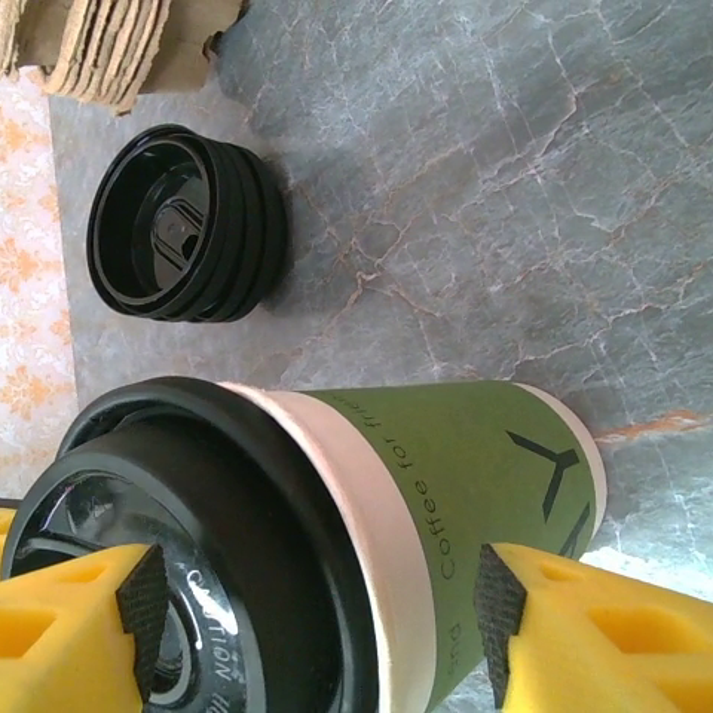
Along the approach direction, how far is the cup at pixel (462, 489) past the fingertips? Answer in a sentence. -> Depth-wise, along the approach, the cup at pixel (462, 489) lies in front of the fingers by 2.8 centimeters.
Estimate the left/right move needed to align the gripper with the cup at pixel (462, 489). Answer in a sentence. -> Centering the tool tip on the cup at pixel (462, 489) calls for a sideways translation of 3.0 centimeters right.
